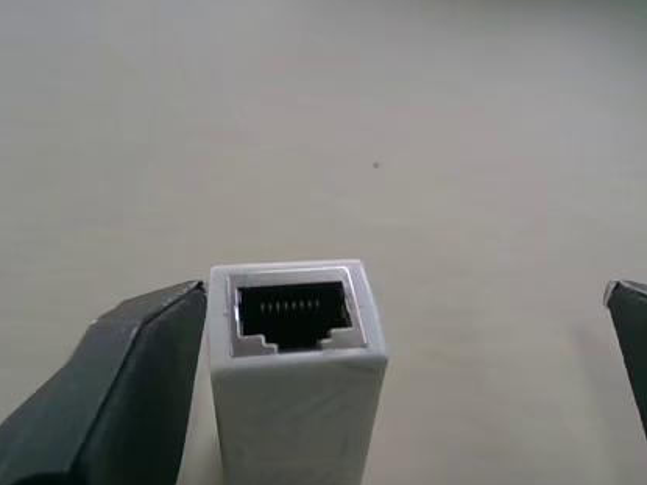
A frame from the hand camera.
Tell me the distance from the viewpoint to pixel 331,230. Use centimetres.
Close to 14.0 centimetres.
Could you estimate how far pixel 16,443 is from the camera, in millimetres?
Approximately 62 millimetres.
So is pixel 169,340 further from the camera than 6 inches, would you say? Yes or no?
No.
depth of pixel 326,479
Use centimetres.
Close to 9.2 centimetres.
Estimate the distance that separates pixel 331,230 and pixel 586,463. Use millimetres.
Straight line: 71 millimetres.
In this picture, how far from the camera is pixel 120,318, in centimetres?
Depth: 8.5 centimetres.
